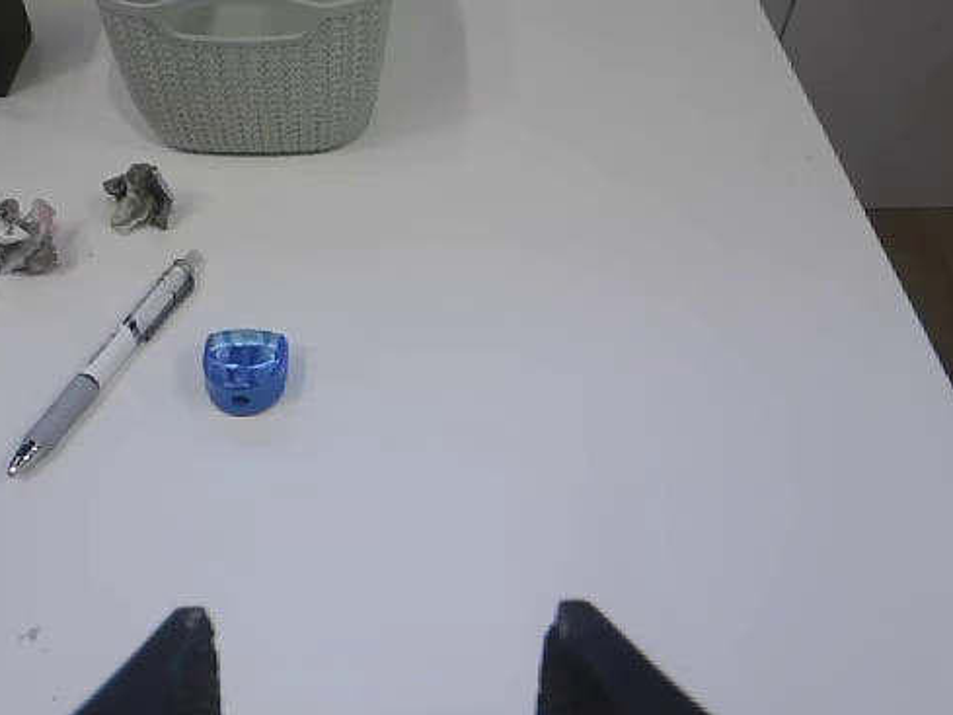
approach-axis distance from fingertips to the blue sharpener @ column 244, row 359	0.303 metres
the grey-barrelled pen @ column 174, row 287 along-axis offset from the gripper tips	0.353 metres
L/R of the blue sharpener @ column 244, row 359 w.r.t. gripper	Left
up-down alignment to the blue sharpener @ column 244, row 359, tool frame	0.074 metres down
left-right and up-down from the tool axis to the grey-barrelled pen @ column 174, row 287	0.090 metres left, then 0.055 metres down
